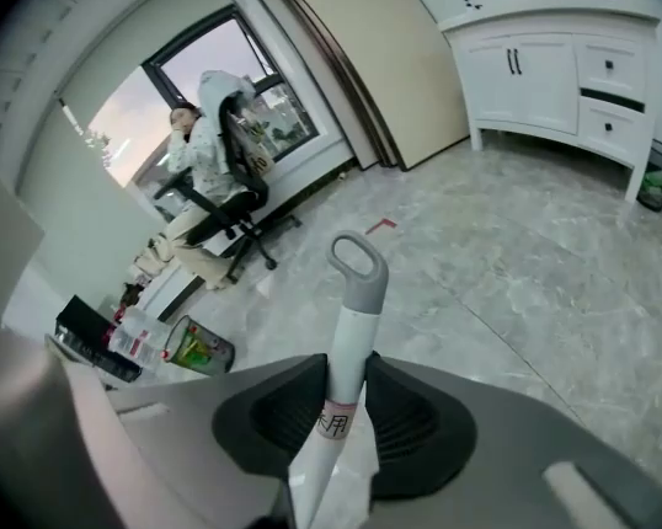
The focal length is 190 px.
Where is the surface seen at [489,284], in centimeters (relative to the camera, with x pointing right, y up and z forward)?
(47.6, -6.2, 44.4)

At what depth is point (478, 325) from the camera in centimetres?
40.0

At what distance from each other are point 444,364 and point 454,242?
17.19 inches

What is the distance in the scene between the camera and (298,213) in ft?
5.032

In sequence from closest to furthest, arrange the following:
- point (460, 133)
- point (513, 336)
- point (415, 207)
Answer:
point (513, 336) → point (415, 207) → point (460, 133)

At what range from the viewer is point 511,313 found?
1.189ft

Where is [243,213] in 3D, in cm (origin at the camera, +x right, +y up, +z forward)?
(-54.6, 31.4, 108.4)

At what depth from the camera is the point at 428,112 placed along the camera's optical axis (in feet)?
3.127

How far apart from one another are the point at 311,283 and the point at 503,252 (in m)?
0.784

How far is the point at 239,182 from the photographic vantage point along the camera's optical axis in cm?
97.4

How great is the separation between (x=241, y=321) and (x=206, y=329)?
0.681 feet

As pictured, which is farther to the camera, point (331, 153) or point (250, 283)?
point (331, 153)

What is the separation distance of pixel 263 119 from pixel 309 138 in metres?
0.479

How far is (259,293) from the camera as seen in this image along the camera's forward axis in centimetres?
104.7

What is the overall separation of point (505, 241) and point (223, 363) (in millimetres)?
1272

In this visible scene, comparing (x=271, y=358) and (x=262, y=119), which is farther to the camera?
(x=262, y=119)

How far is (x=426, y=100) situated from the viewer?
91.5cm

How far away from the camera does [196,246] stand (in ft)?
3.780

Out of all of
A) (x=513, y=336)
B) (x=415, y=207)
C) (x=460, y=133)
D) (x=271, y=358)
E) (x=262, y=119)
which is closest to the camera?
(x=513, y=336)

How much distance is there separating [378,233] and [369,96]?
2.923 ft

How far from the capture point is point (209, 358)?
2.359 feet

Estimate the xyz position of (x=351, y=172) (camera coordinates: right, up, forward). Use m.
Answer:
(0.175, 0.839, 1.584)

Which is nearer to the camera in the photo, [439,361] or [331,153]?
[439,361]
